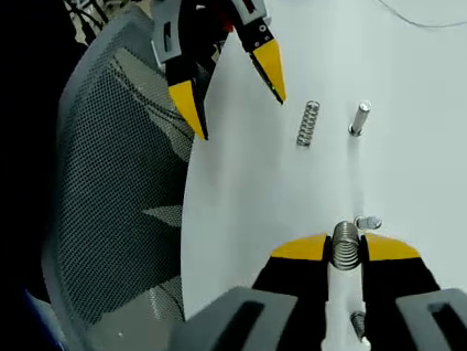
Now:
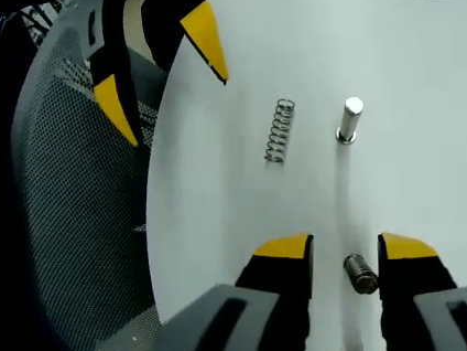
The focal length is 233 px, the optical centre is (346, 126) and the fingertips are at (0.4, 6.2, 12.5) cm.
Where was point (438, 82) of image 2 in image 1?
[428, 96]
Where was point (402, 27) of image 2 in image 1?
[403, 52]
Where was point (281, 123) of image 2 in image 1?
[309, 118]
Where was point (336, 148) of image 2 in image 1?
[349, 139]
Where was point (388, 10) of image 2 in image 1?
[392, 38]
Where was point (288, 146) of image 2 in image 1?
[313, 135]
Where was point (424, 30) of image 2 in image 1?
[420, 55]
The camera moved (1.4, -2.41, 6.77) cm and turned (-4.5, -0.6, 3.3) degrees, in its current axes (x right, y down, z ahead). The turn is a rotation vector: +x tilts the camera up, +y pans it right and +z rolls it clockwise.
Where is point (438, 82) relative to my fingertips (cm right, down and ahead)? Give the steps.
Match in image 1: (428, 96)
Lens distortion: too large to triangulate
Depth ~ 22.4 cm
Right of the camera ~ 9.5 cm
Down from the camera ~ -4.5 cm
Offset = (right, down, depth) - fingertips = (9.5, -4.5, 22.4) - (0.4, 6.2, 12.5) = (9.1, -10.7, 9.9) cm
If I closed now, would that point be between the fingertips? no
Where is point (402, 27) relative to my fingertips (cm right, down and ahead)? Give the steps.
Match in image 1: (403, 52)
Lens distortion: too large to triangulate
Depth ~ 24.8 cm
Right of the camera ~ 6.5 cm
Down from the camera ~ -11.5 cm
Offset = (right, down, depth) - fingertips = (6.5, -11.5, 24.8) - (0.4, 6.2, 12.5) = (6.1, -17.7, 12.3) cm
If I closed now, would that point be between the fingertips? no
